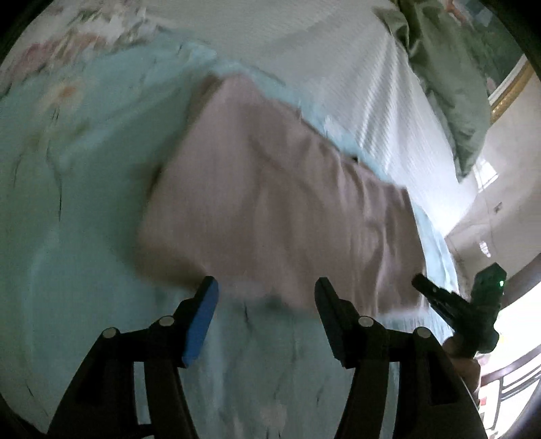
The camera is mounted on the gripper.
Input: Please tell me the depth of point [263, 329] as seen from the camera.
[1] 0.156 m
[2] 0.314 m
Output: [1]
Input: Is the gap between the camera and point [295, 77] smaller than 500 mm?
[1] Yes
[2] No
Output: [1]
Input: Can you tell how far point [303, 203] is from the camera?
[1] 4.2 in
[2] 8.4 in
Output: [2]
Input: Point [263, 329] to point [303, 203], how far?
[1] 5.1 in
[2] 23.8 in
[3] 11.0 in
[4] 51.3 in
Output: [1]
